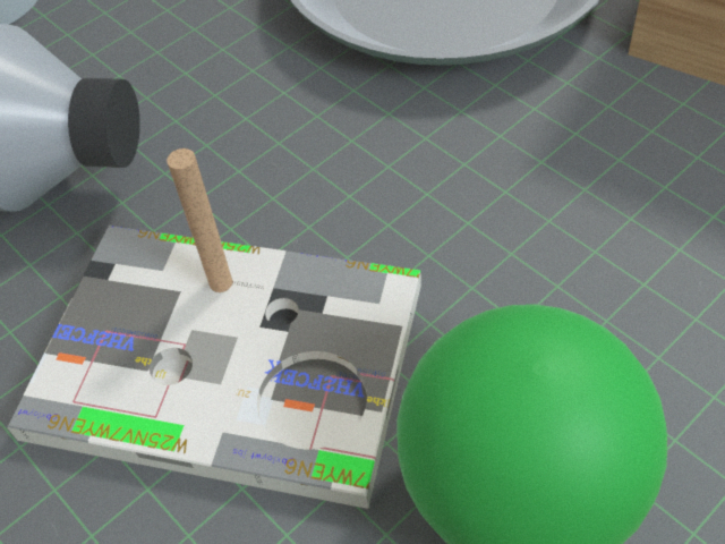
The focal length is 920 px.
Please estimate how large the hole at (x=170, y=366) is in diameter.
13 mm.

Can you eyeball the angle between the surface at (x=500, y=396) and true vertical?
67 deg.

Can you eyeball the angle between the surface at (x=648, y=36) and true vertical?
0 deg.

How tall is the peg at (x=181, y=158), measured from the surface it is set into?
58 mm.

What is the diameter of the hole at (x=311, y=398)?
33 mm.

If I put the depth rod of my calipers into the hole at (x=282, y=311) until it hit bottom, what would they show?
6 mm.

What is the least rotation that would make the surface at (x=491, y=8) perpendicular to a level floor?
90 deg.

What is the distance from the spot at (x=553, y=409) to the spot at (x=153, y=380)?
130 mm.

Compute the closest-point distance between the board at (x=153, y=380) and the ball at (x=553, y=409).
14 mm.

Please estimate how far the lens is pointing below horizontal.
53 deg.

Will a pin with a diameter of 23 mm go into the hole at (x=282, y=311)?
Nope.

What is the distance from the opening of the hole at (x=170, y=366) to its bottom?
7 mm.

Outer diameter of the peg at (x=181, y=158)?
8 mm.

